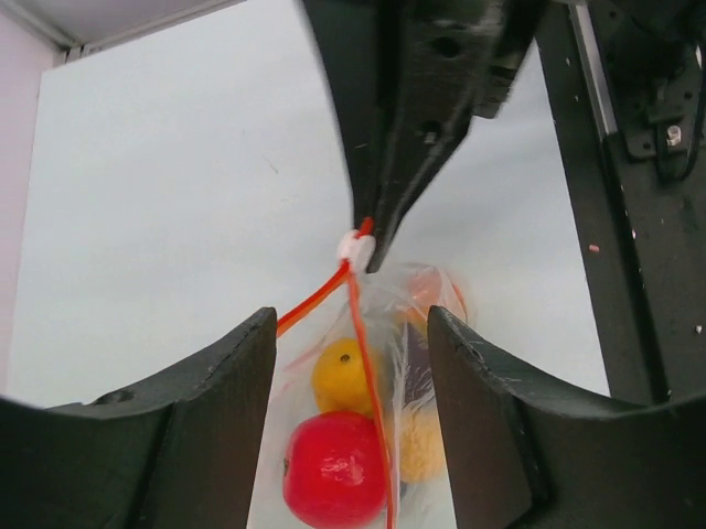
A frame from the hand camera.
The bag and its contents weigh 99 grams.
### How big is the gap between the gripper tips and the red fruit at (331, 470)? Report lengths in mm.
167

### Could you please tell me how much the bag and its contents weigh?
The bag and its contents weigh 99 grams.

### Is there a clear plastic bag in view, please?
Yes, there is a clear plastic bag in view.

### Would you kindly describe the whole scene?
A transparent bag with orange-red drawstrings holds several round, fruit-like items on a white surface. A dark gripper is pinching the drawstrings near the top of the bag, and two more dark gripper fingers reach in from the bottom of the picture. Black mechanical parts are visible along the right side.

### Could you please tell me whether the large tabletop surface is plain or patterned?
Mostly plain white

